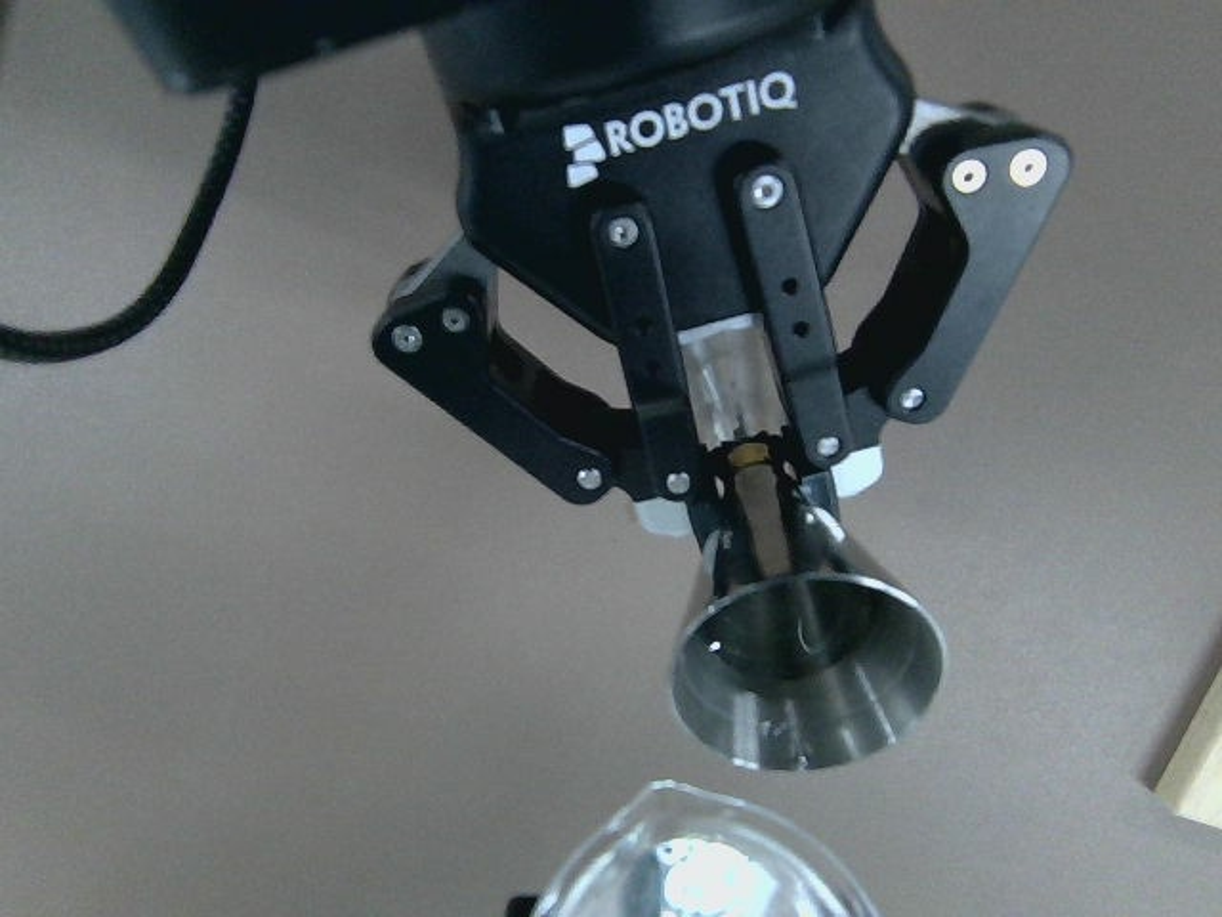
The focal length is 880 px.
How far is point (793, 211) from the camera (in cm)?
15.0
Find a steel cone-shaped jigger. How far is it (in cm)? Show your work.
Position in the image: (808, 660)
Edges: (704, 565), (885, 746)
Size in the image = sqrt((885 - 704)**2 + (746 - 565)**2) = 256 px
True size ~ 4.5 cm
Depth = focal length * true size / size in the image = 880 * 4.5 / 256 = 15.5 cm
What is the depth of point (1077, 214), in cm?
35.9
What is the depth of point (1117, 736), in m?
0.41
